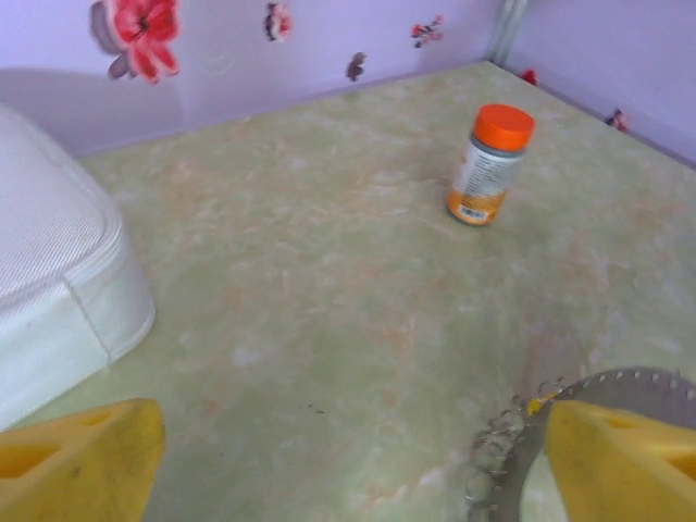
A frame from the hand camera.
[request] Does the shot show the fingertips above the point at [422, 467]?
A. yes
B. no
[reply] A.
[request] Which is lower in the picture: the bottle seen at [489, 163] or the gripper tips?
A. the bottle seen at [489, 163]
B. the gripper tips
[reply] B.
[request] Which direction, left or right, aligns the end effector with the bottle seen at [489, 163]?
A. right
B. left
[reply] A.
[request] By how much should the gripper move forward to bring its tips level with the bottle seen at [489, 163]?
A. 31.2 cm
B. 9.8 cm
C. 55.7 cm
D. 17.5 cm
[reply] A.
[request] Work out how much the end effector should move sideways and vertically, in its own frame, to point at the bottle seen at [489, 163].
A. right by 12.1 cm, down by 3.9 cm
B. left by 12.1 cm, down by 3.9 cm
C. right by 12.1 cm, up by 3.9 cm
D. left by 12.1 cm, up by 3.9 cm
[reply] A.
